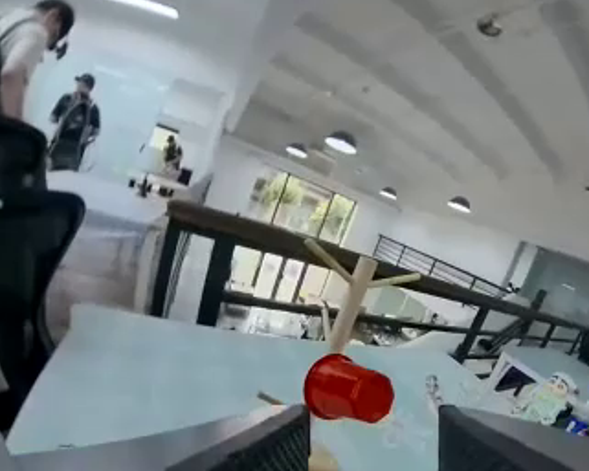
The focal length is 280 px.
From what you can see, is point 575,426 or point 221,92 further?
point 221,92

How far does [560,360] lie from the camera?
4.518ft

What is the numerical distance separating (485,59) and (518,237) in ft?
12.933

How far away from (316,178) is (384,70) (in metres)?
3.134

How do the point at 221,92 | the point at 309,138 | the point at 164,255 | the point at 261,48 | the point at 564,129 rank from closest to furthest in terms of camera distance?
the point at 164,255
the point at 261,48
the point at 564,129
the point at 221,92
the point at 309,138

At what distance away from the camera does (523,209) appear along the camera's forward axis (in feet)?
15.634

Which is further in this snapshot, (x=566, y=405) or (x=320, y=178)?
(x=320, y=178)

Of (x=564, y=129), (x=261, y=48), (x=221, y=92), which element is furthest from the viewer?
(x=221, y=92)

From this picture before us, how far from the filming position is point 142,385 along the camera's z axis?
0.441m

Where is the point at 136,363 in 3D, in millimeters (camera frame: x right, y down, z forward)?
(-312, 230, 492)

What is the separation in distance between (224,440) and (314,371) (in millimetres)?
226

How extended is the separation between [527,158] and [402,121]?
2.707 m

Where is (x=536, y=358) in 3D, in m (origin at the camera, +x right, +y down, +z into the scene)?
(1.597, 0.821, 1.285)

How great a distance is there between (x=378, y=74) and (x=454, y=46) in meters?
1.487

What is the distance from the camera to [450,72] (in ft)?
10.995

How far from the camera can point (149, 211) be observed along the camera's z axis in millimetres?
1712

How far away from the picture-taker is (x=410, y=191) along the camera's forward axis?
6.835m

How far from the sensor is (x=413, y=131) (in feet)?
18.235

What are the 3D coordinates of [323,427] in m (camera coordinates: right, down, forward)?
(0.038, 0.359, 0.449)

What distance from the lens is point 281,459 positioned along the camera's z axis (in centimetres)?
7.3

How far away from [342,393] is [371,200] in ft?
23.037

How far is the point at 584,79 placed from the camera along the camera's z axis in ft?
5.906

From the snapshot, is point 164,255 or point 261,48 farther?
point 261,48
